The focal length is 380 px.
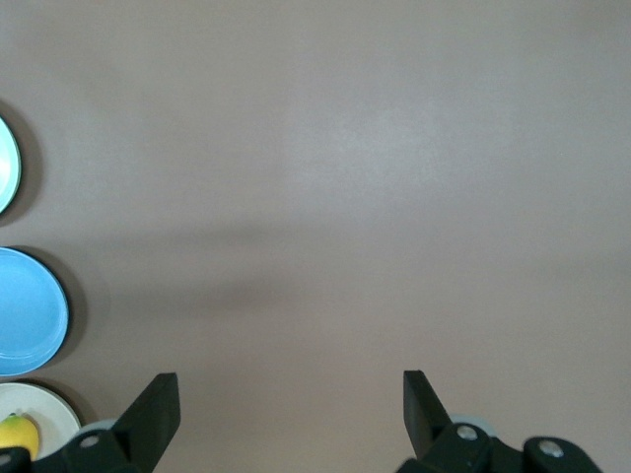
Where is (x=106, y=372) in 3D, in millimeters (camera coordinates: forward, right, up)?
(599, -334, -214)

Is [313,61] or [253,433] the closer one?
[313,61]

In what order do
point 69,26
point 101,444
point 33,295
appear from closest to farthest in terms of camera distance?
point 101,444 → point 69,26 → point 33,295

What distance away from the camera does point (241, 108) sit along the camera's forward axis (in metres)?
0.546

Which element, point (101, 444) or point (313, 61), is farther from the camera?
point (313, 61)

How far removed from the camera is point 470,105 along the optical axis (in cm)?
54.7

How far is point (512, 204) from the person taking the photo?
22.32 inches

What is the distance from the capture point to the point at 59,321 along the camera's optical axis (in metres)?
0.570

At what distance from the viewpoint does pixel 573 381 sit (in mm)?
606

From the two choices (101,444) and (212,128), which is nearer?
(101,444)

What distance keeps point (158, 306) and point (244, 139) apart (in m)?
0.287

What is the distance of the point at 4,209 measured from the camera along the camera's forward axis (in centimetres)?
55.7

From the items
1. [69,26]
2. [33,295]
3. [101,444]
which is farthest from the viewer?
[33,295]

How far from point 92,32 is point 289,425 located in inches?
25.85

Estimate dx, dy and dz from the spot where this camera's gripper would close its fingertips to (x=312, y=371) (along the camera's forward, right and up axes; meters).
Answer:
(0.437, 0.001, -0.152)

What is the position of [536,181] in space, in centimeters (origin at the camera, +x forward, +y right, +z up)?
(56.2, 32.5, 8.4)

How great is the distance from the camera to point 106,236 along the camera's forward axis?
1.869 ft

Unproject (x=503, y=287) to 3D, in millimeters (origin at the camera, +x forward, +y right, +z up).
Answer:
(584, 285, -76)

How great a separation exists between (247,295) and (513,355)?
428mm

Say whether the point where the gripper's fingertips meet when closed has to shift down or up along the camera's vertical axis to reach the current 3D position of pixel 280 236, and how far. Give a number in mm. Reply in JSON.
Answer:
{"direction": "up", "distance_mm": 61}

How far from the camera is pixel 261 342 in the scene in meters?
0.594

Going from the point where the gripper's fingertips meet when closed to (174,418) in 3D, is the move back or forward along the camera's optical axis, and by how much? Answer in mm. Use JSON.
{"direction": "back", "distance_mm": 18}

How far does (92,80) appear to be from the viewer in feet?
1.768

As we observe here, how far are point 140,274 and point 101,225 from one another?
0.093 m

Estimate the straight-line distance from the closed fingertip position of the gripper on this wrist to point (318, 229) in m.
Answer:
0.413

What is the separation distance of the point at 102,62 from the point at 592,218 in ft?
2.472

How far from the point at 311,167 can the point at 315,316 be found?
8.95 inches
